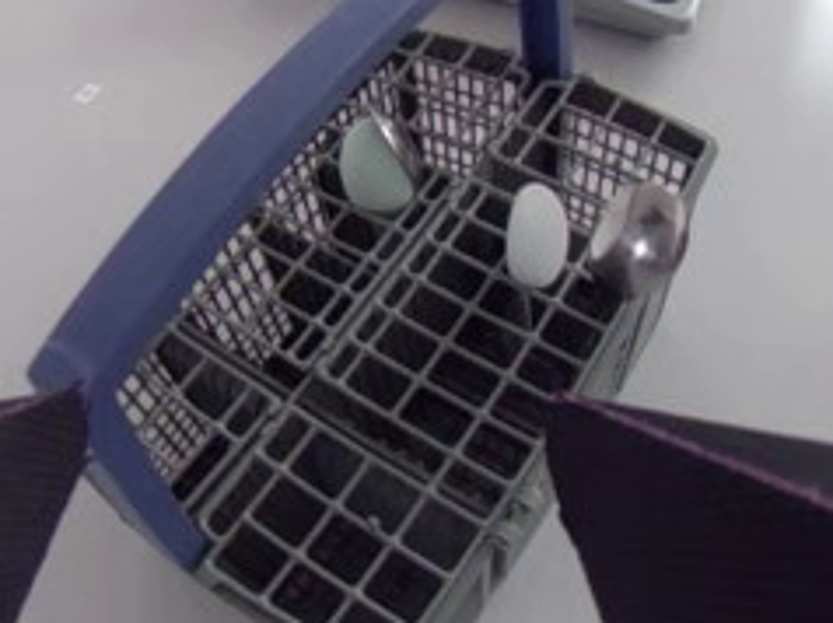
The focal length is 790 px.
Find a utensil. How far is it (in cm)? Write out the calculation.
Position in the image: (635, 250)
Edges: (615, 287), (664, 190)
Apparent size = sqrt((664 - 615)^2 + (287 - 190)^2) = 109 px
Real size ≈ 3.2 cm
Depth = focal length * real size / apparent size = 790 * 3.2 / 109 = 23.2 cm
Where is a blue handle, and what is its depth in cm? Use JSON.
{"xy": [131, 299], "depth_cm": 15.0}
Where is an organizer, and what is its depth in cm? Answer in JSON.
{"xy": [309, 351], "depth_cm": 24.5}
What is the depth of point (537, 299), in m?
0.240
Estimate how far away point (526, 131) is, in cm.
28.0
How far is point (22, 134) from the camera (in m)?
0.522
